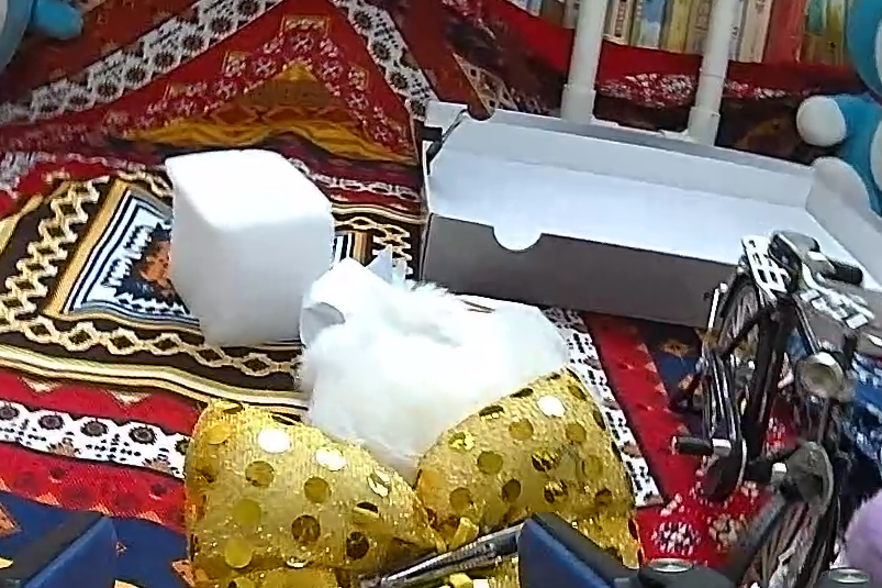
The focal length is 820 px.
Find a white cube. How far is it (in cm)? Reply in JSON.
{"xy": [248, 239], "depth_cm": 28.1}
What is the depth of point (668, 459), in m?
0.268
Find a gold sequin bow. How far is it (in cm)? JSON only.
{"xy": [386, 546], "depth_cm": 17.0}
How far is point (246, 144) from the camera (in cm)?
49.9
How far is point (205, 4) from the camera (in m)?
0.539
